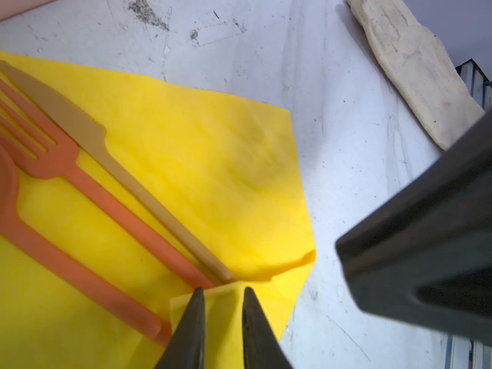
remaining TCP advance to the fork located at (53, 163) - 3 centimetres
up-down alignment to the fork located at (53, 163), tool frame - 5 centimetres up
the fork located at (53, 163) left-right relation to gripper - Left
